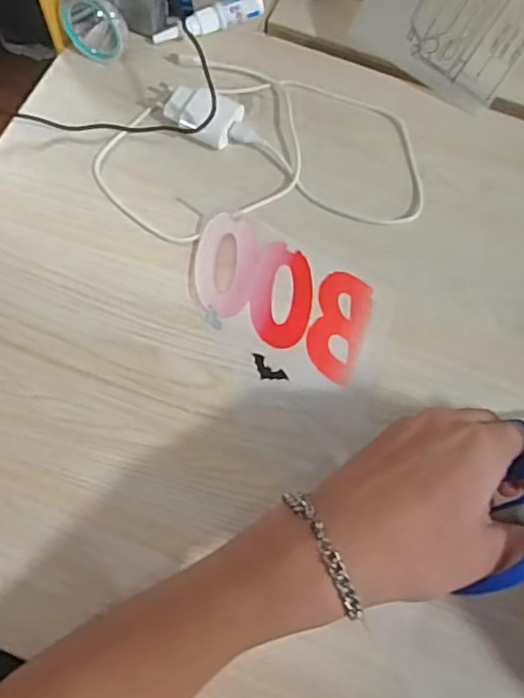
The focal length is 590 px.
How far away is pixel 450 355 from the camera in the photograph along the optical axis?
43.5 centimetres

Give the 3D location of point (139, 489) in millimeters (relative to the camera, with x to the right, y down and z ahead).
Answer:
(-81, 91, 402)

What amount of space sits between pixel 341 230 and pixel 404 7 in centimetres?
20.8

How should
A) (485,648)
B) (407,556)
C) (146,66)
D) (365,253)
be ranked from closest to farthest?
1. (407,556)
2. (485,648)
3. (365,253)
4. (146,66)

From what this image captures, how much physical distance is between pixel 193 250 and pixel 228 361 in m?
0.09

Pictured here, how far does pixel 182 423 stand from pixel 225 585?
142mm

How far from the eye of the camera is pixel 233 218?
46.2 centimetres

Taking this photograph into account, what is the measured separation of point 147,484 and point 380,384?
0.581 feet

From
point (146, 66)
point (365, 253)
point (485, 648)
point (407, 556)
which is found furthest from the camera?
point (146, 66)

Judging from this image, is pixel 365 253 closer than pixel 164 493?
No

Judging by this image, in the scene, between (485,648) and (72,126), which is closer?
(485,648)

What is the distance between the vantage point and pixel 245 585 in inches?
11.23

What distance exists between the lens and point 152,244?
1.507 feet

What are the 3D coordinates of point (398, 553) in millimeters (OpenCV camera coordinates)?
(63, 93, 278)

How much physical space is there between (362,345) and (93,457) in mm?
206

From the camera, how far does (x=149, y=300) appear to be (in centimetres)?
44.4

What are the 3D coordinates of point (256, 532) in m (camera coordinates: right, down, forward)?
(-0.002, 0.090, 0.300)

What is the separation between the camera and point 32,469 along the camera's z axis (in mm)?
405

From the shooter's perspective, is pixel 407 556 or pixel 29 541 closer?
pixel 407 556

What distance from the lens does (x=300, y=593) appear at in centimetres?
27.5

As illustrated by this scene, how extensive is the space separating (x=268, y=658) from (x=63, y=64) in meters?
0.50

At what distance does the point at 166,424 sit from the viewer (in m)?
0.41

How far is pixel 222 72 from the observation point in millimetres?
512
